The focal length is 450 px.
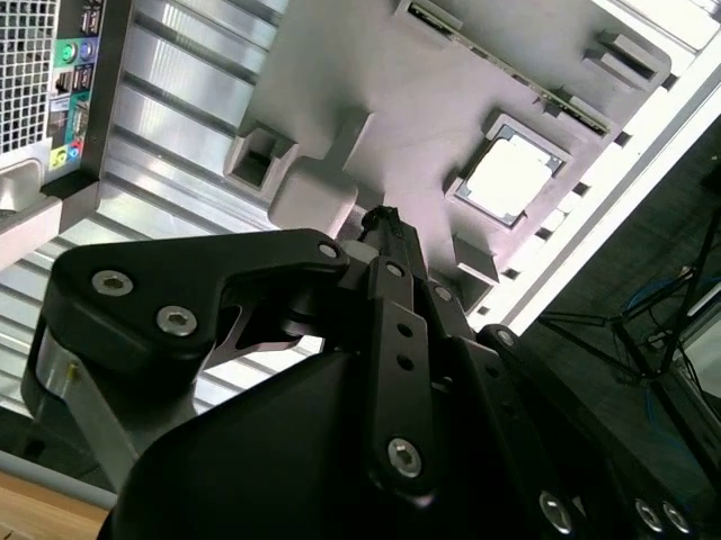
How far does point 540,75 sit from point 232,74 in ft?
0.645

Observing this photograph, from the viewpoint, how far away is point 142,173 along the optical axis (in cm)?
33.7

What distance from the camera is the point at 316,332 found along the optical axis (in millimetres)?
118

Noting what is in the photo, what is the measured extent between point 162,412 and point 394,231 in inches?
4.07

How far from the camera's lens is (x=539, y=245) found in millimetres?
333

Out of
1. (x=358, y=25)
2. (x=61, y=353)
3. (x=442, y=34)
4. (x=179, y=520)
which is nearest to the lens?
(x=179, y=520)

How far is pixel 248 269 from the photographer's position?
0.095m

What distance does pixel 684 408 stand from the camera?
914 mm

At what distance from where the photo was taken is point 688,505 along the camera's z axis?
5.549 ft

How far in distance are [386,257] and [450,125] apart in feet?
0.620

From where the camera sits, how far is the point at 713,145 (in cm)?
105.4

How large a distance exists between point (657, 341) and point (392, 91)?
1359mm

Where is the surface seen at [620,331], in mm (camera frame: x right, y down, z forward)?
(674, 168, 1142)

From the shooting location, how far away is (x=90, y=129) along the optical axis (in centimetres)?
30.4

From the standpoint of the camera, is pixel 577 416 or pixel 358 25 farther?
pixel 358 25

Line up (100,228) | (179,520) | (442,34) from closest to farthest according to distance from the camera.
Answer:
(179,520) → (442,34) → (100,228)

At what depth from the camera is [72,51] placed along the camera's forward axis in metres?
0.260

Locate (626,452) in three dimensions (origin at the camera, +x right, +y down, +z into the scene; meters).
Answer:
(0.057, 0.040, 0.094)

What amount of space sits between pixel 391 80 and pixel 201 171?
155mm

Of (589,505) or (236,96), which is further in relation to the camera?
(236,96)

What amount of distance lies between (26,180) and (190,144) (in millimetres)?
104

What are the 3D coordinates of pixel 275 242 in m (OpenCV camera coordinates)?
(-0.020, -0.006, 0.109)

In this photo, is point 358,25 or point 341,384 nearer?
point 341,384
